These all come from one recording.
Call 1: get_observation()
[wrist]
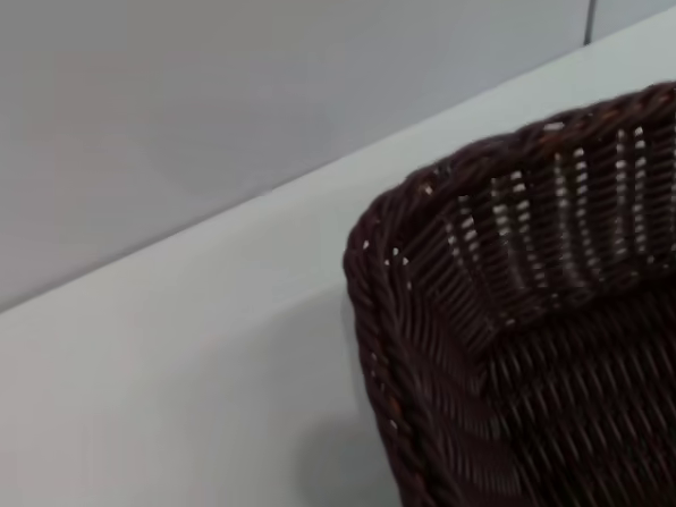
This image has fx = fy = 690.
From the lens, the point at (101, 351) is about 0.451 m away.
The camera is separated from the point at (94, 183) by 0.408 m.
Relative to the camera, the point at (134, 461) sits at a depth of 0.402 m.
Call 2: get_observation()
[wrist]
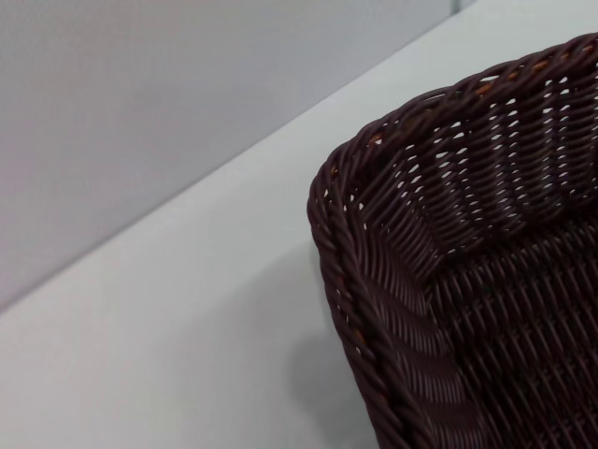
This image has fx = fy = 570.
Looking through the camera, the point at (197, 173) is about 0.479 m away.
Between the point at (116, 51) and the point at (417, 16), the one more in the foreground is the point at (116, 51).
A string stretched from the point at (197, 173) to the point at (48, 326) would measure 0.169 m.
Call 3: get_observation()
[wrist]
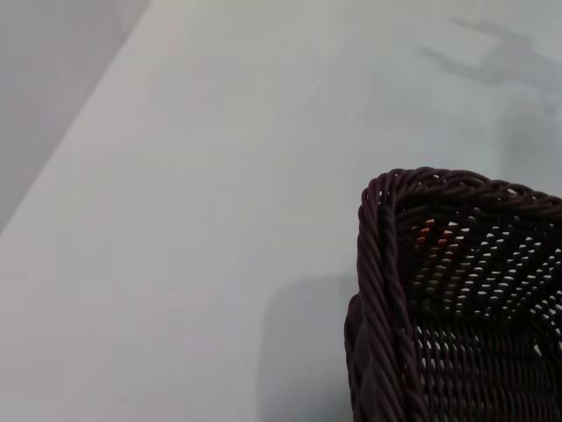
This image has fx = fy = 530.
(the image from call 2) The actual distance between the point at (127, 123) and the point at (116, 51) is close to 0.055 m.
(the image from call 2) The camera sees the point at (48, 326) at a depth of 0.449 m.
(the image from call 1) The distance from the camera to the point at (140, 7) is 0.341 m.
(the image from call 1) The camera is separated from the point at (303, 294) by 0.451 m.
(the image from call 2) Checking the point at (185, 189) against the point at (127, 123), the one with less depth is the point at (127, 123).
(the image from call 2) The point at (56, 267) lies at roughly 0.468 m from the camera.
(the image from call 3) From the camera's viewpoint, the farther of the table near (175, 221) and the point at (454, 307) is the table near (175, 221).
